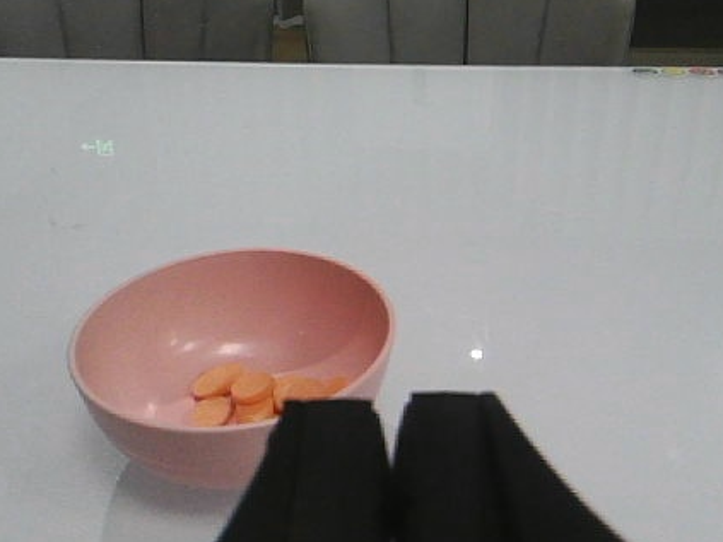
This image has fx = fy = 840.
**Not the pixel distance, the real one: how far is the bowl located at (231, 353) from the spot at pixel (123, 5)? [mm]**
1103 mm.

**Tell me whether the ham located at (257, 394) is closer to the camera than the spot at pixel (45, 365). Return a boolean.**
True

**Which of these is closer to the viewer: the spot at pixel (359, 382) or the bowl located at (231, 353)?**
The spot at pixel (359, 382).

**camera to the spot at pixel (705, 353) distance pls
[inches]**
17.1 in.

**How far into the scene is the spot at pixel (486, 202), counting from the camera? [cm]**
59.5 cm.

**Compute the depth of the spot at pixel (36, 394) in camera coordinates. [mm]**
413 mm.

